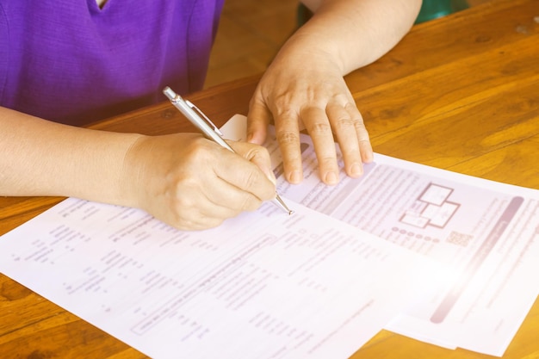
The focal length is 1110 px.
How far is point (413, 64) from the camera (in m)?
0.98
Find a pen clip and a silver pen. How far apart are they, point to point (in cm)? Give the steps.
Pen clip: pixel (203, 117), depth ≈ 85.5 cm
Silver pen: pixel (207, 127), depth ≈ 80.5 cm
Difference across the image ≈ 1.2 cm
Depth difference = 85.5 − 80.5 = 5.0 cm
Straight-line distance = √(difference across the image² + depth difference²) = √(1.2² + 5.0²) = 5.1 cm
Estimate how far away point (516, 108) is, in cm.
90.7
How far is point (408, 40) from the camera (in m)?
1.03
